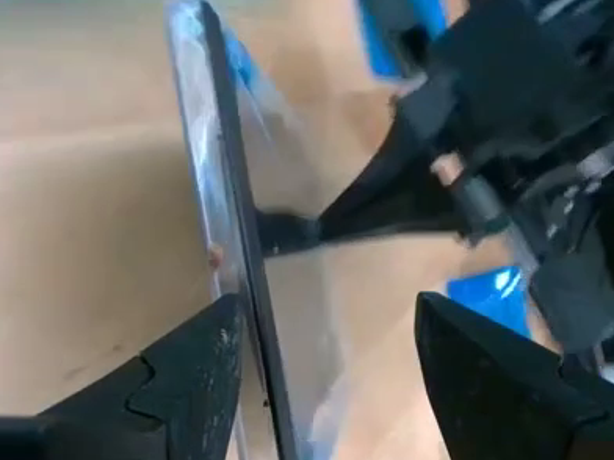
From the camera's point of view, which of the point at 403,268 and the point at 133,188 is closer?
the point at 133,188

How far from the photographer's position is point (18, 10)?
163 mm

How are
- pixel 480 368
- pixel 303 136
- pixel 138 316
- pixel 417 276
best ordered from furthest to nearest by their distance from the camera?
pixel 417 276, pixel 303 136, pixel 138 316, pixel 480 368

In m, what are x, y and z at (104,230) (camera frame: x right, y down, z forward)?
(-0.072, 0.000, 0.176)

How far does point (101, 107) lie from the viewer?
183mm

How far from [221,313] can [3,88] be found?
120mm

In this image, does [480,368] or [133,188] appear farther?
[133,188]

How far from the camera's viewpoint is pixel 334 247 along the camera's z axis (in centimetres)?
28.7

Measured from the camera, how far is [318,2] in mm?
330

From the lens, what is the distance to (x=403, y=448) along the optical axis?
1.022ft

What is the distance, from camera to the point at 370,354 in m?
0.30

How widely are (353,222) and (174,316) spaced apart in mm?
97

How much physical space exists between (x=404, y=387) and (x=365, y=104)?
0.624 feet

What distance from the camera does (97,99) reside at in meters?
0.18

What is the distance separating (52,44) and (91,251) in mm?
74

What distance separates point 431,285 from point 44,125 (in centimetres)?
29.1

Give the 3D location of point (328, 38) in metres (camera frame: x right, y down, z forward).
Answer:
(0.013, -0.125, 0.331)

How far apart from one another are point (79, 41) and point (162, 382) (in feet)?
0.52

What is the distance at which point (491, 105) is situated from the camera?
0.18 metres

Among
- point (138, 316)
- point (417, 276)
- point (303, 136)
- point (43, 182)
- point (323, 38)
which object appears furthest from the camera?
point (417, 276)

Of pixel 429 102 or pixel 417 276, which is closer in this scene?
pixel 429 102

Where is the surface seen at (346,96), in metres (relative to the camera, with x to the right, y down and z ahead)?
(0.026, -0.088, 0.337)

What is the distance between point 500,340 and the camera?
3.24 inches
